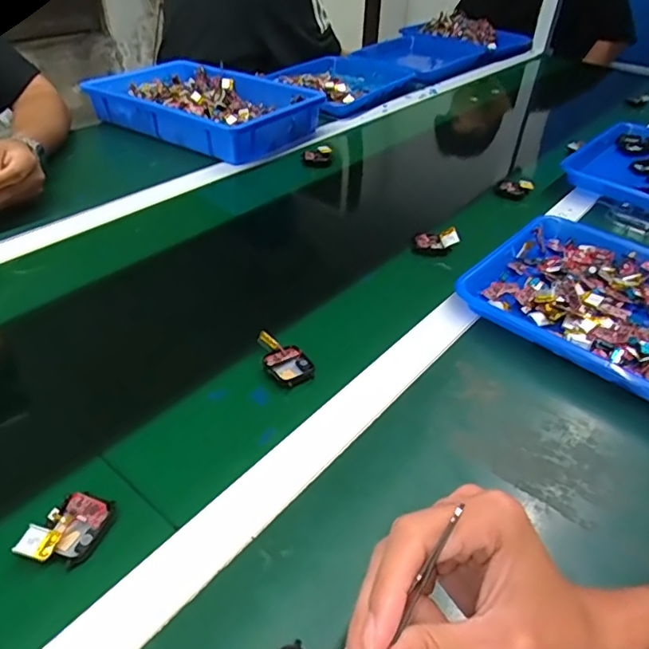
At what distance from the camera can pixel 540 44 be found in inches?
60.39

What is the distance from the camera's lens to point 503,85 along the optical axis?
1.76 meters

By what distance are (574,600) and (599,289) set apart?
1.380 feet

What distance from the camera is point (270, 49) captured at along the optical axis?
1.27 meters

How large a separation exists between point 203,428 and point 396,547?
23.7 centimetres

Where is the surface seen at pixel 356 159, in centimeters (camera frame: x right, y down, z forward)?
(15.3, -78.3, 251.6)

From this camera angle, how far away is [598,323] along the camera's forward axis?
53.0cm

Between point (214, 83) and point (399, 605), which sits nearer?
point (399, 605)

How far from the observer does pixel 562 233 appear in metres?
0.67

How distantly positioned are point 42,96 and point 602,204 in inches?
34.52

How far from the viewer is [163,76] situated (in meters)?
1.03

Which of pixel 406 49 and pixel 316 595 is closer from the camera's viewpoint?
pixel 316 595

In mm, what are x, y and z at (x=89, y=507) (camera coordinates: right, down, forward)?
(-159, 124, 358)

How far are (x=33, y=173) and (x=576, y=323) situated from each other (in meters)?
0.66

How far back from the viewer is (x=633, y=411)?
475 millimetres

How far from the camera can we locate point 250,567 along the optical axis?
340mm

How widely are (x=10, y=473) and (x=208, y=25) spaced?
103.5 centimetres

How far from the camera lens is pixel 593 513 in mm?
387

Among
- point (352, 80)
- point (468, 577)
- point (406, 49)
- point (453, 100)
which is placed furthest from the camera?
point (453, 100)

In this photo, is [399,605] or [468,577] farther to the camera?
[468,577]

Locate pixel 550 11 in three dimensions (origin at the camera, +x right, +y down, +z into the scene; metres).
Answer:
(0.635, -0.879, 1.487)

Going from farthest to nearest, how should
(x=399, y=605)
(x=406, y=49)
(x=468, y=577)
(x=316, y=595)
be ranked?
(x=406, y=49) → (x=316, y=595) → (x=468, y=577) → (x=399, y=605)

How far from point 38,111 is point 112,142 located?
0.12 metres
